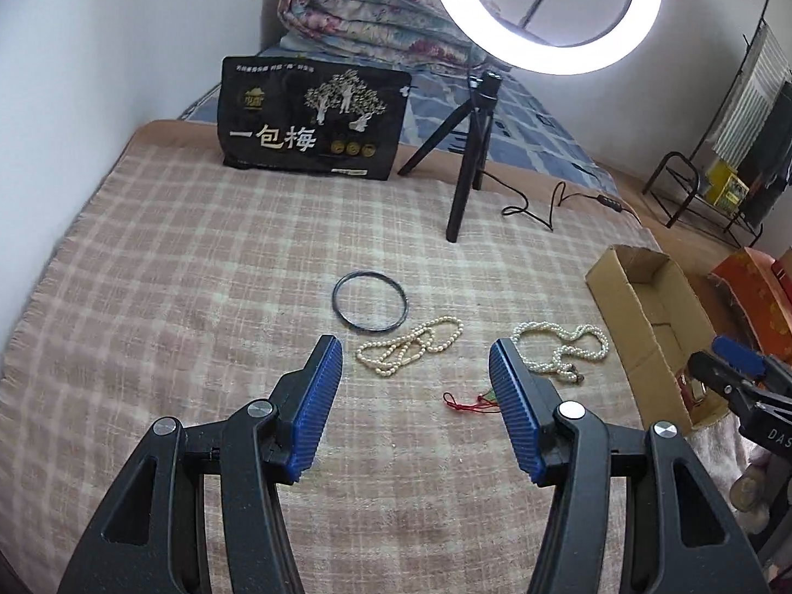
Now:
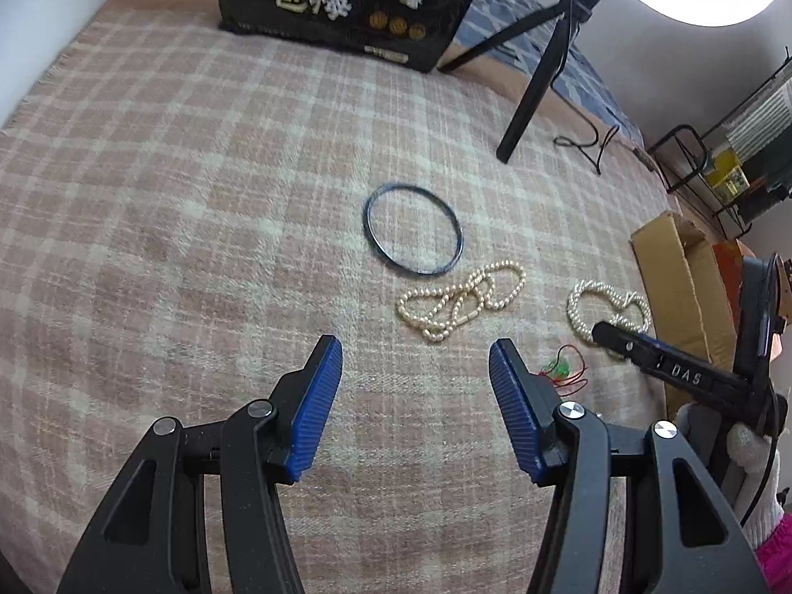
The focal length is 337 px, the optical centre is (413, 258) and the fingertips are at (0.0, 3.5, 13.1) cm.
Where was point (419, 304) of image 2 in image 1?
[373, 351]
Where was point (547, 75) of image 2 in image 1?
[471, 163]
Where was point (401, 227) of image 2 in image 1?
[360, 302]
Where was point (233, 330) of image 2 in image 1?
[247, 371]
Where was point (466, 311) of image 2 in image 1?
[410, 355]
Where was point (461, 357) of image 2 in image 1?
[406, 386]
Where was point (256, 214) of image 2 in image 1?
[260, 300]
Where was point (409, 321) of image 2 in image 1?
[366, 363]
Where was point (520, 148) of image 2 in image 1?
[466, 226]
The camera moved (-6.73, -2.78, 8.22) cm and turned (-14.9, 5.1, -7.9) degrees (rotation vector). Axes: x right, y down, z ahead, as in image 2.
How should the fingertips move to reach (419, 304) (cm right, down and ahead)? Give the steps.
Same point in image 1: (373, 351)
Lens distortion: small
Without the rotation = (373, 351) rotated by (14.9, -5.1, 7.9) degrees = (338, 254)
Disparity in x = 338 - 419 = -81 px
Pixels from centre = 338 - 413 = -75 px
Depth = (focal length * move right - pixels from centre * move ahead) / disparity = (337 * (-6.73) - (-75) * 8.22) / (-81) = (-2268.01 - (-616.5)) / (-81) = -1651.51 / (-81) = 20.4 cm
Right of the camera = (x - centre x) * depth / focal length = (419 - 413) * 20.4 / 337 = 0.4 cm
Down from the camera = (y - centre y) * depth / focal length = (304 - 258) * 20.4 / 337 = 2.8 cm
Offset = (right, down, depth) - fingertips = (0.4, 2.8, 20.4) - (0.0, 3.5, 13.1) = (0.4, -0.7, 7.3) cm
Between the fingers? no
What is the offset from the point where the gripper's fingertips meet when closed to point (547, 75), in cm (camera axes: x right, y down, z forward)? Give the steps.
Same point in image 1: (471, 163)
Lens distortion: too large to triangulate
Depth ≈ 25.8 cm
Right of the camera ≈ 12.3 cm
Down from the camera ≈ -16.8 cm
Offset = (right, down, depth) - fingertips = (12.3, -16.8, 25.8) - (0.0, 3.5, 13.1) = (12.3, -20.3, 12.7) cm
Between the fingers? no
